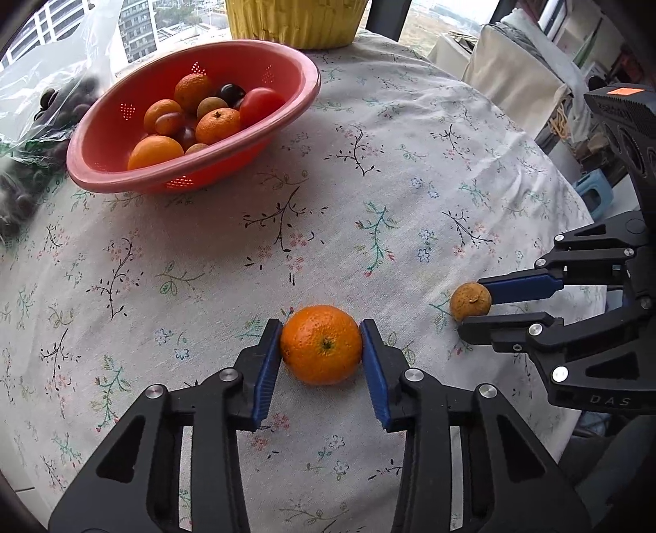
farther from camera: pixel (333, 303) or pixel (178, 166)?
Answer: Pixel (333, 303).
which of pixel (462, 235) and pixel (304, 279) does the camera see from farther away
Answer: Pixel (462, 235).
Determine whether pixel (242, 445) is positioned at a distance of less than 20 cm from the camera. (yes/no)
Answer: Yes.
